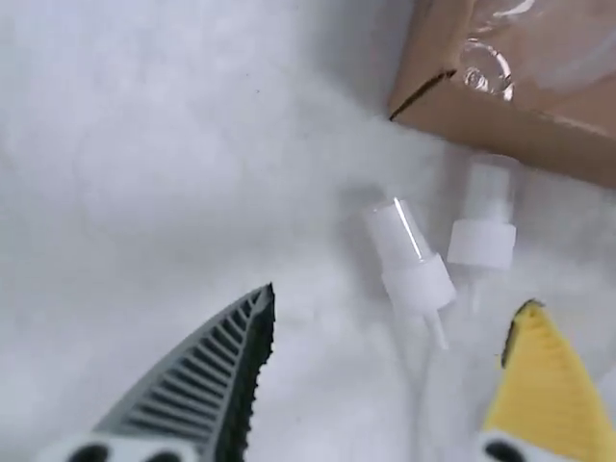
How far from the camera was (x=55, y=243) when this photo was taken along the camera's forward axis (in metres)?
0.16

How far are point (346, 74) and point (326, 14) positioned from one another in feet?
0.09

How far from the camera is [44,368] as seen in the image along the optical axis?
0.515ft

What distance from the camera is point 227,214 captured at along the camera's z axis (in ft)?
0.55

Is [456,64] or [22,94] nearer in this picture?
[456,64]

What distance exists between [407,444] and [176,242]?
12.0cm

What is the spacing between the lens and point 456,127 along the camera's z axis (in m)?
0.16

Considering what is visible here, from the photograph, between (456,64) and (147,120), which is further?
(147,120)

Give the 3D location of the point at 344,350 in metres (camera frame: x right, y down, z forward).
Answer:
(0.014, 0.047, 0.171)

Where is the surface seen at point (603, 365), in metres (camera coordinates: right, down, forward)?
(0.125, 0.057, 0.185)

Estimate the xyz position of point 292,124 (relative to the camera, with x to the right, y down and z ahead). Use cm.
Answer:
(-0.7, -4.3, 17.5)

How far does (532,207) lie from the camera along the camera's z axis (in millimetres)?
186

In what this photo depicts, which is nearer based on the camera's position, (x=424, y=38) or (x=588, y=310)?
(x=424, y=38)

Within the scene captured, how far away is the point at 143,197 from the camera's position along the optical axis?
165 mm

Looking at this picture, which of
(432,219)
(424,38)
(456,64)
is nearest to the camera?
(456,64)

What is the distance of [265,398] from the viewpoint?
16.6cm

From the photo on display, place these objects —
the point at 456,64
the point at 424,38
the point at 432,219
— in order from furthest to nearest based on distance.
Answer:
the point at 432,219 → the point at 424,38 → the point at 456,64

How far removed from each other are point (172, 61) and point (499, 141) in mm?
130

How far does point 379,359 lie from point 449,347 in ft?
0.10

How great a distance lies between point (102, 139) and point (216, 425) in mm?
127

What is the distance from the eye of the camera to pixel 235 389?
0.09m

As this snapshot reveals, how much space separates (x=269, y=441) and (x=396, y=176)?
0.376 feet

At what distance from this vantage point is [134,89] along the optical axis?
0.17m
